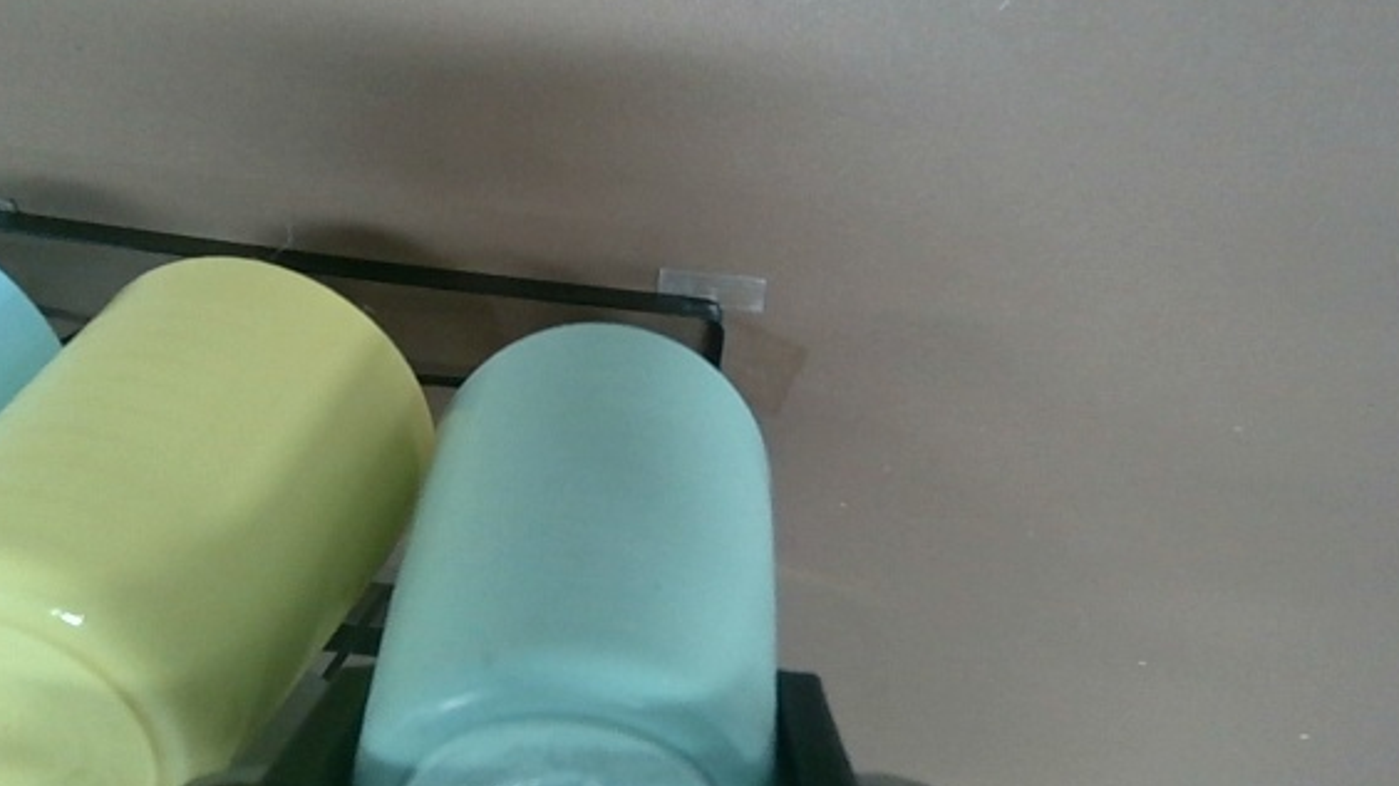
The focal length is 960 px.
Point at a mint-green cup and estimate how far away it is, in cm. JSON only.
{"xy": [581, 613], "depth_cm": 13.0}
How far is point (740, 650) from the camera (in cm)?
13.6
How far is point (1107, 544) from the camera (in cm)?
30.3
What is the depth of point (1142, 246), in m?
0.267
